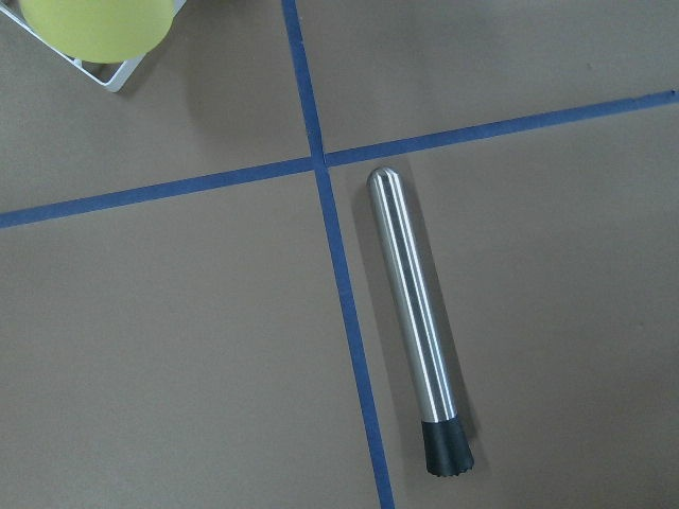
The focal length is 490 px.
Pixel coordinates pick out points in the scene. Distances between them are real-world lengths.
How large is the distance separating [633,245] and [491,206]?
0.109 metres

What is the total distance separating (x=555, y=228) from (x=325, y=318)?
0.177 metres

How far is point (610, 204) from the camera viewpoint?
14.04 inches

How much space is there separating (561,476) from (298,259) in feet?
0.802

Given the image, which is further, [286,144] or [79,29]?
[286,144]

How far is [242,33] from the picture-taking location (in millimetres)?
343

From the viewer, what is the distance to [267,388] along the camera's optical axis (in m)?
0.342

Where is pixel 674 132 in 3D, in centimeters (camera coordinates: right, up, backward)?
(24.5, 9.2, -36.0)

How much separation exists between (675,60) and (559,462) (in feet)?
1.002

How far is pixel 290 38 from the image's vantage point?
345 millimetres

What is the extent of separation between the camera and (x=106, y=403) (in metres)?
0.336

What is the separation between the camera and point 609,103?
14.07 inches

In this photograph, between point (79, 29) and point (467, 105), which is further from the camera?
point (467, 105)

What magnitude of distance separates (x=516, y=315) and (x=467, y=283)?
0.138 feet

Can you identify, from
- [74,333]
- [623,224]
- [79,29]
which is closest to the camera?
[79,29]

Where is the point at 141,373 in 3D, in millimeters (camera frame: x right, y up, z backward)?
(-136, -80, -338)

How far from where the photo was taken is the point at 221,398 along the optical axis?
340mm

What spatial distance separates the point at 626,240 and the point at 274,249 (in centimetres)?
25.4

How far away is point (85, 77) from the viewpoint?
1.106 feet

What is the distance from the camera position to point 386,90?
0.349 metres

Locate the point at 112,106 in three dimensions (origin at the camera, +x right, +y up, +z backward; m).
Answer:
(-0.156, 0.104, -0.338)

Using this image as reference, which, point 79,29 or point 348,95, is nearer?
point 79,29

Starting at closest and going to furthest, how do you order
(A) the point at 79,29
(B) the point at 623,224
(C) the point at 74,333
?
(A) the point at 79,29 → (C) the point at 74,333 → (B) the point at 623,224
